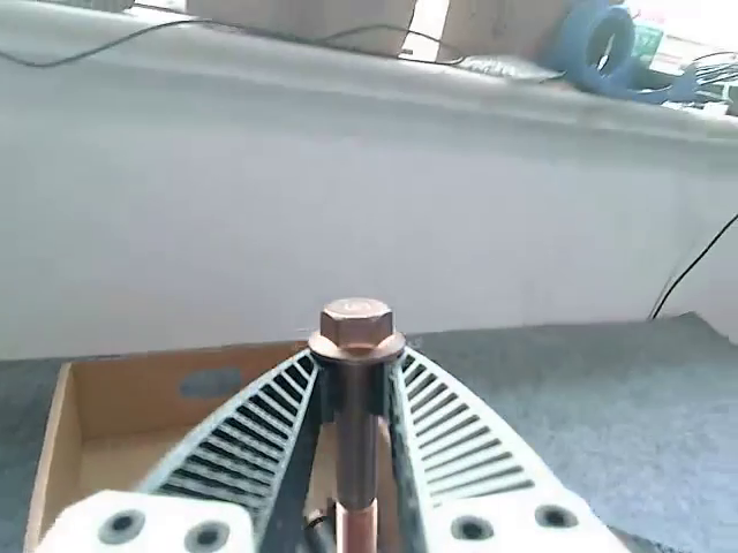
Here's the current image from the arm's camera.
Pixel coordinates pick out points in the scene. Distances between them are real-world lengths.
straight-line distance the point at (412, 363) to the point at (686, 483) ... 44 cm.
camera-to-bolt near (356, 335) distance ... 11 cm.
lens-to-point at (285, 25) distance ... 39 cm.
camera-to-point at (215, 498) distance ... 8 cm.
